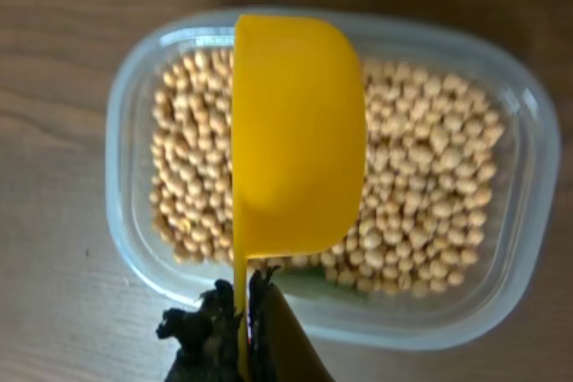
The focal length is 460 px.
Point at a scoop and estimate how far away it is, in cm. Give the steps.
Location: (298, 131)
Endpoints: (233, 163), (364, 163)
Apparent span = 364 - 233 = 131 px
Physical span ~ 2.9 cm
Depth = focal length * physical span / apparent span = 460 * 2.9 / 131 = 10.2 cm
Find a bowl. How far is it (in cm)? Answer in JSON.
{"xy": [381, 321], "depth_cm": 17.7}
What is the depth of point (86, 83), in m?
0.261
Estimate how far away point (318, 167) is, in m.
0.098
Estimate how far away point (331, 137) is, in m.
0.099
